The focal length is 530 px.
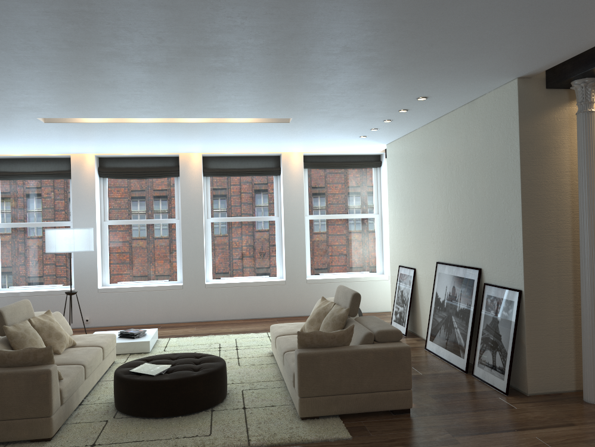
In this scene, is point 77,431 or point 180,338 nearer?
point 77,431

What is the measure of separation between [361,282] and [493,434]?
5.83 m

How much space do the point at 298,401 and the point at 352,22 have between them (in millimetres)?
3017

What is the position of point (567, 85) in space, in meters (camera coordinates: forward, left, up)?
(4.93, -2.52, 1.29)

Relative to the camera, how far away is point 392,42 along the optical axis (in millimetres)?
3919

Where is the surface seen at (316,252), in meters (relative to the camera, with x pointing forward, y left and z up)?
(10.11, -0.37, -0.55)

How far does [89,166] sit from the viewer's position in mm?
9214

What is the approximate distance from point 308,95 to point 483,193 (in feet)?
7.07

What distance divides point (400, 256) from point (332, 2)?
5.71 m

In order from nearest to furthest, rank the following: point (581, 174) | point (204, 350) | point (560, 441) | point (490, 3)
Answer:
point (490, 3)
point (560, 441)
point (581, 174)
point (204, 350)

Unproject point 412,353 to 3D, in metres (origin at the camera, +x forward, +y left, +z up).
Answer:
(6.74, -1.47, -1.65)

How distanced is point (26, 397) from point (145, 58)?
110 inches

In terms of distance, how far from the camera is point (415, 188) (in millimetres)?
7697

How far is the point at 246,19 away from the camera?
3.42m

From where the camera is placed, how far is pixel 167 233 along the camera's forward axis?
9719 millimetres

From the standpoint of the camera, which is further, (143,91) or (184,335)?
(184,335)

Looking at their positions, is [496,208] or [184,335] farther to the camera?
[184,335]

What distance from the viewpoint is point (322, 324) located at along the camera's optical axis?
5.50 meters

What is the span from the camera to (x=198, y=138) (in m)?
7.80

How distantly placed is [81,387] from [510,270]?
4.29 metres

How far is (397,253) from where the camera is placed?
857 centimetres

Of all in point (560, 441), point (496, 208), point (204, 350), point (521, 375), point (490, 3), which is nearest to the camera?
point (490, 3)

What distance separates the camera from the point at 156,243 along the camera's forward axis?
9.69 m
